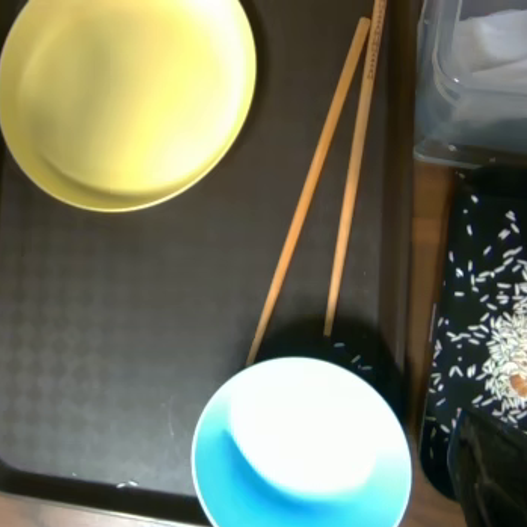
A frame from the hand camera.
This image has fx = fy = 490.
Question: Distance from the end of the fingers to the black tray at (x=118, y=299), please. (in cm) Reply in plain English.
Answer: The black tray at (x=118, y=299) lies roughly 25.7 cm from the fingertips.

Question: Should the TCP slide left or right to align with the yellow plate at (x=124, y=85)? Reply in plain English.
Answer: From the hand's current position, the yellow plate is to the left.

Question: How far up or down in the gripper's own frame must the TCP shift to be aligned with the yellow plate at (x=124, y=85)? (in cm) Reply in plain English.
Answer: The TCP, moving up or down in the gripper's own frame to center on the yellow plate at (x=124, y=85), needs to go 4.6 cm up.

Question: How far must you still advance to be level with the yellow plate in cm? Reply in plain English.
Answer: The gripper's remaining advance to be level with the yellow plate is 29.9 cm.

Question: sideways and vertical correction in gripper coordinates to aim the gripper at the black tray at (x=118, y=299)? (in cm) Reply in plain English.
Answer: The sideways and vertical offset from the gripper's axis to the black tray at (x=118, y=299) is 6.0 cm left and 9.1 cm down.

